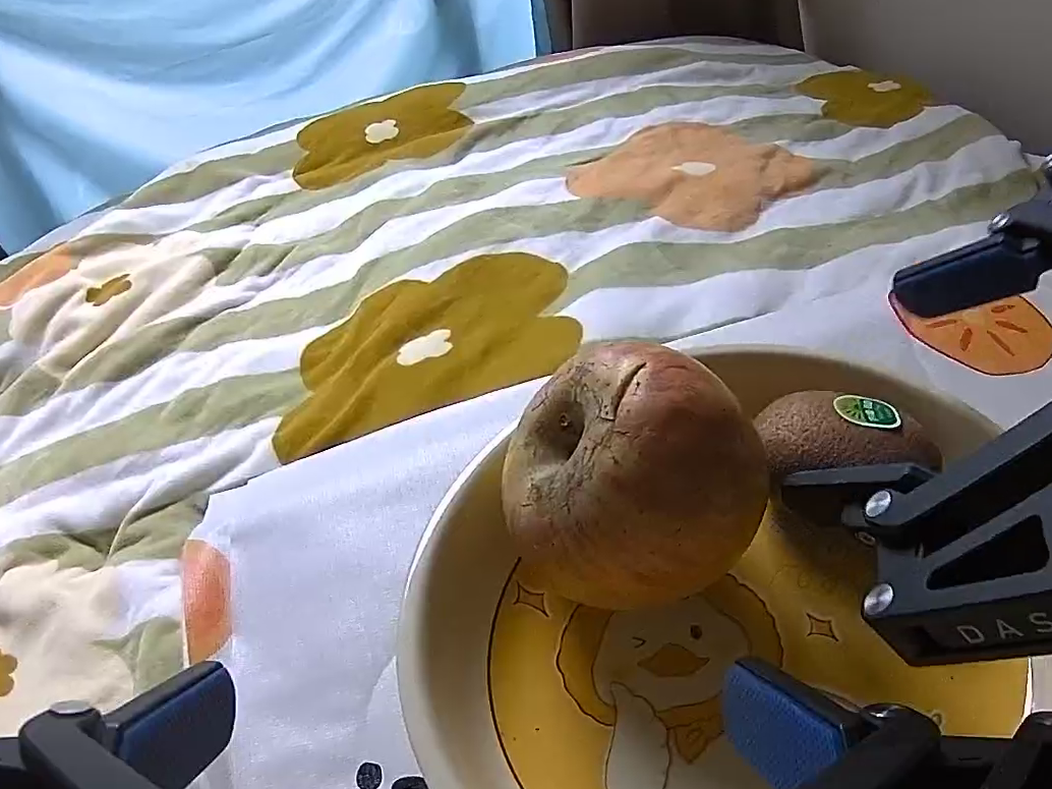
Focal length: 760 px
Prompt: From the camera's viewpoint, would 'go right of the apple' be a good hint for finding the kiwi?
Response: Yes.

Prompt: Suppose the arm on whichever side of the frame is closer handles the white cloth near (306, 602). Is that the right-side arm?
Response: No.

